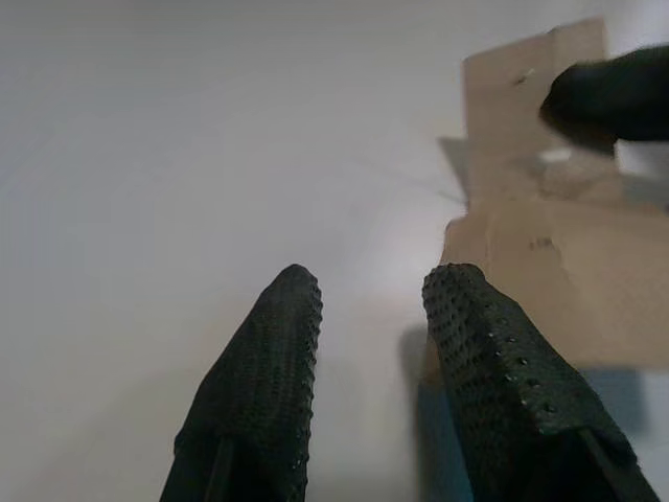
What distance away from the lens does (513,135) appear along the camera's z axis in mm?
172

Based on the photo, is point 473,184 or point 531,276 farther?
point 473,184

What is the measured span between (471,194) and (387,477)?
4.44 inches

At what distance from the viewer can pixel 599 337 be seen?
101 mm

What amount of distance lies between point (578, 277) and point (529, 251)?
0.018m

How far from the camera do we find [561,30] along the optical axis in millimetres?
182

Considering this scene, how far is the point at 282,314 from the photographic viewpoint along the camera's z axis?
0.254ft

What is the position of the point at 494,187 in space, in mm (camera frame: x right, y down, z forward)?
(61, -24, 169)

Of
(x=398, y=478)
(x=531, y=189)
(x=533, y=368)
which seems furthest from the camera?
(x=531, y=189)

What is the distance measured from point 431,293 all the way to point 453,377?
2.4cm

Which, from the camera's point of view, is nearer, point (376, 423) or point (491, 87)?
point (376, 423)

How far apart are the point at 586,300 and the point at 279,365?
0.083 metres

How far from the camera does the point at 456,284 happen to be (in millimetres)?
86

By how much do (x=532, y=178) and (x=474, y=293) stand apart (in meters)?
0.103

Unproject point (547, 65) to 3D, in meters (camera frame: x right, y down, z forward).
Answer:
(0.083, -0.074, 0.171)

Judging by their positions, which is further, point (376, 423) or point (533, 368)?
point (376, 423)

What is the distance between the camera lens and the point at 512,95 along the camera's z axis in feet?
0.571

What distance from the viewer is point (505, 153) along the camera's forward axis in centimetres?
17.2

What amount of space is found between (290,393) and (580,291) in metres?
0.084

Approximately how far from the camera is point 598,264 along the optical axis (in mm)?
114

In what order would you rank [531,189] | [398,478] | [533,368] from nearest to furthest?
[533,368], [398,478], [531,189]

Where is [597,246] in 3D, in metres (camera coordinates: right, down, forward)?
(0.072, -0.001, 0.119)

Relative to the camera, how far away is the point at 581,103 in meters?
0.168
